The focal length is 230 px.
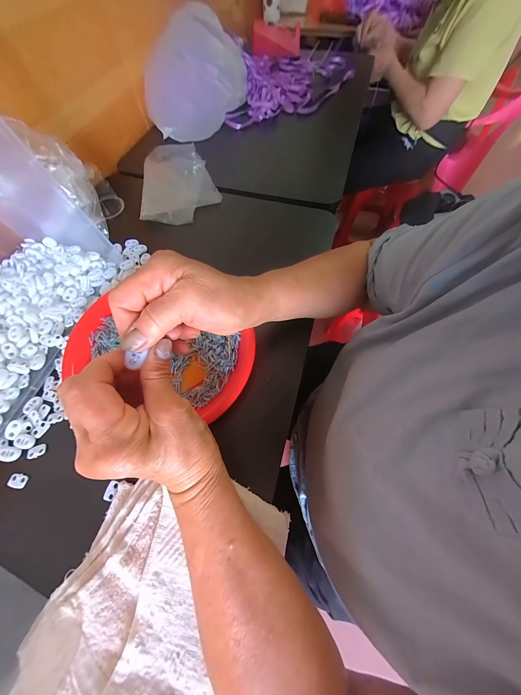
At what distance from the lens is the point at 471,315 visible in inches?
6.99

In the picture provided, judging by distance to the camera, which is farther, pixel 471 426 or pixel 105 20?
pixel 105 20

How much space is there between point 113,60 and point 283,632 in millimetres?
873

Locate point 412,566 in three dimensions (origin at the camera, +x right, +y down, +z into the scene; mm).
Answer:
(107, 154, 163)

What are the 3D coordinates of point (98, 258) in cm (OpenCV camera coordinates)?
(-25.4, -14.0, 36.6)

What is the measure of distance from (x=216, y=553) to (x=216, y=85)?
30.61 inches

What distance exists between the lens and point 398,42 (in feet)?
2.816

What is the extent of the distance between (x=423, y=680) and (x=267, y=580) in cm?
10.0

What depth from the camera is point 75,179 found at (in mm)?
336

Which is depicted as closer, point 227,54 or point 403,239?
point 403,239

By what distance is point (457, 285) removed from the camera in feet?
0.620

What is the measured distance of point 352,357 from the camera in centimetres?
30.7

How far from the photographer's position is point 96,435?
13.7 centimetres

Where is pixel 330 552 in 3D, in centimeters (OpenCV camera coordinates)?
(7.0, 20.4, 23.1)

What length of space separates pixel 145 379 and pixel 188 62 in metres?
0.657

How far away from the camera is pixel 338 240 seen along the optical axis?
4.770 feet

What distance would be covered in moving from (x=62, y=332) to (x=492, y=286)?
47.4cm

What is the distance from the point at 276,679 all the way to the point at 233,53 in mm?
933

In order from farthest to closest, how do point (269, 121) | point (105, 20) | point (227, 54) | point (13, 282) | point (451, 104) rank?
point (451, 104)
point (269, 121)
point (227, 54)
point (105, 20)
point (13, 282)

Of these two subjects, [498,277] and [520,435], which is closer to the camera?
[520,435]

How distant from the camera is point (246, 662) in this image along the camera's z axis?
0.150 meters

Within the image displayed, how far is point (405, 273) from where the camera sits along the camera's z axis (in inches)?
9.52

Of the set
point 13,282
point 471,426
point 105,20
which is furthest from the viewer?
point 105,20
